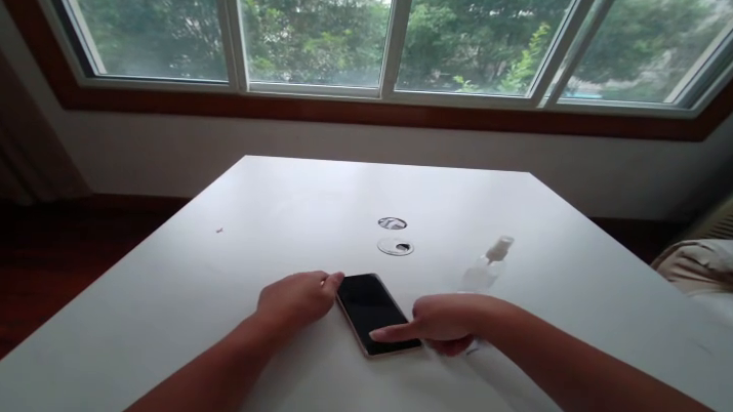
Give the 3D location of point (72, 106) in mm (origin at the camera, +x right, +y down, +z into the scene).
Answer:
(-1483, -661, 1576)

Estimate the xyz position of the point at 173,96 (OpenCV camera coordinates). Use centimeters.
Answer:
(-107.2, -79.8, 180.2)

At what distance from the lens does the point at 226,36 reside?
144.3 centimetres

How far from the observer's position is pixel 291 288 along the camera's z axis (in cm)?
35.9

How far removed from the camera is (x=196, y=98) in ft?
6.165

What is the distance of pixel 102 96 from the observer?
160.0 cm

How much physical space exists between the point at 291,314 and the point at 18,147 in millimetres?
2371

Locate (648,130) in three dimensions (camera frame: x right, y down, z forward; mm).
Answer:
(1697, -586, 2233)

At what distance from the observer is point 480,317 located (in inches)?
11.64

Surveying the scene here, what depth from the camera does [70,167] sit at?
1892mm

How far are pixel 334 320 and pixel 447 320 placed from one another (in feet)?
0.491

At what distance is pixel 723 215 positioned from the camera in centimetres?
212.9

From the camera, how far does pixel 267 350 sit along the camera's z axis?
286mm

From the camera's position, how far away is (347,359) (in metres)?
0.340

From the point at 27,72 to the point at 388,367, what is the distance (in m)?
2.212

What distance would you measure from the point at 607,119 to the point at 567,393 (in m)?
2.471
